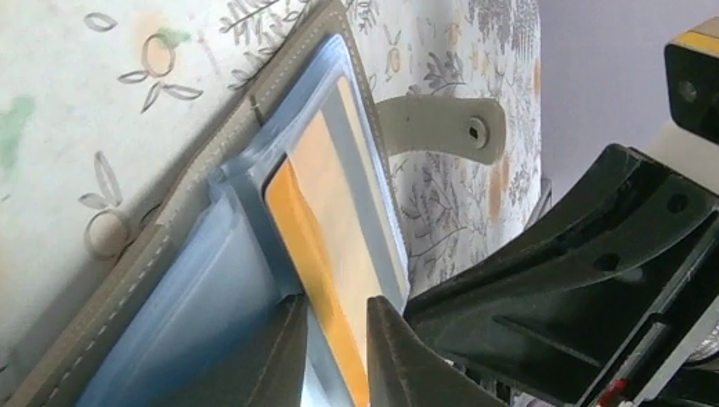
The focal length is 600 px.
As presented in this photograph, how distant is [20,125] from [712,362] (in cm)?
28.3

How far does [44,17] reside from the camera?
0.09 metres

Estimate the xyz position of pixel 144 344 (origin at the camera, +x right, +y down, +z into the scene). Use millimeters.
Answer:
(-38, 25, 103)

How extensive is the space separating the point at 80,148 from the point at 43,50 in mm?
16

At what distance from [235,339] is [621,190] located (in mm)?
180

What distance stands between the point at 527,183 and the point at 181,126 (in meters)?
0.47

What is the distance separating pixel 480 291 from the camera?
22.8cm

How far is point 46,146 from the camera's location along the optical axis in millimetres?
94

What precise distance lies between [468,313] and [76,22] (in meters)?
0.17

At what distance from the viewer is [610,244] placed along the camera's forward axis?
22.6 cm

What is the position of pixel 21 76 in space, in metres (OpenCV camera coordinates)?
(-0.051, -0.019, 0.090)

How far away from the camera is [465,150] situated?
0.20m

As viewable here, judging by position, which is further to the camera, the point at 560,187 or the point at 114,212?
the point at 560,187

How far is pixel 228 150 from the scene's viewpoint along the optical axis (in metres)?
0.14

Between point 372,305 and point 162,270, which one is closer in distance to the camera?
point 162,270

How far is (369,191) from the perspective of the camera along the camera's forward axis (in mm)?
178

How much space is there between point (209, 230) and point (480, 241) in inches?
11.22

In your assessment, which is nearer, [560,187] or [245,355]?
[245,355]

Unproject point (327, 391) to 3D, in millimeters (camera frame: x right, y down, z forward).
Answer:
(-10, 56, 175)

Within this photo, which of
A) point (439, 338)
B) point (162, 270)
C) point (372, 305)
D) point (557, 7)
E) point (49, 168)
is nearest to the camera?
point (49, 168)

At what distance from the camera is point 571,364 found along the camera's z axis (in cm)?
24.3

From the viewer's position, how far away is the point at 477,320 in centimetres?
22.8

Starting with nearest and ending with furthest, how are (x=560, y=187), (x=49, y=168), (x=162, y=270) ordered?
(x=49, y=168) < (x=162, y=270) < (x=560, y=187)
